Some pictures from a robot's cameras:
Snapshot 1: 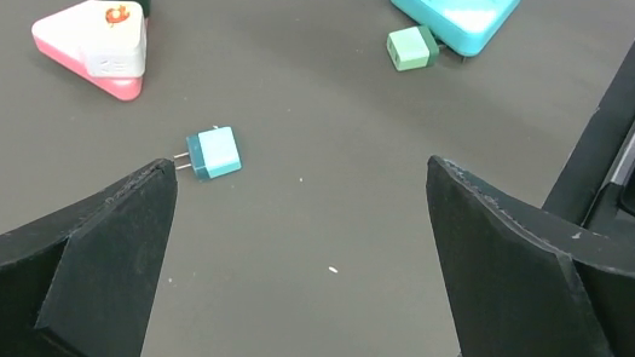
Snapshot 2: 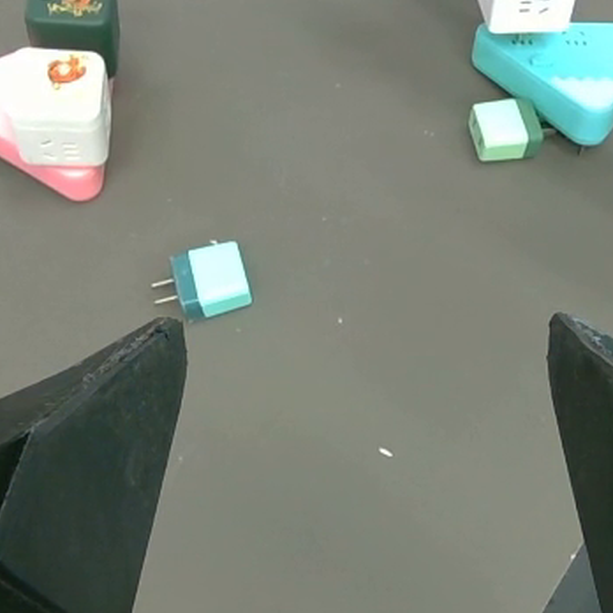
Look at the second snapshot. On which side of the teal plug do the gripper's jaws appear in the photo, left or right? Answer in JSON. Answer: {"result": "right"}
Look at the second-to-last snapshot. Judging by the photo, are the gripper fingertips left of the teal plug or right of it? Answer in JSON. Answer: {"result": "right"}
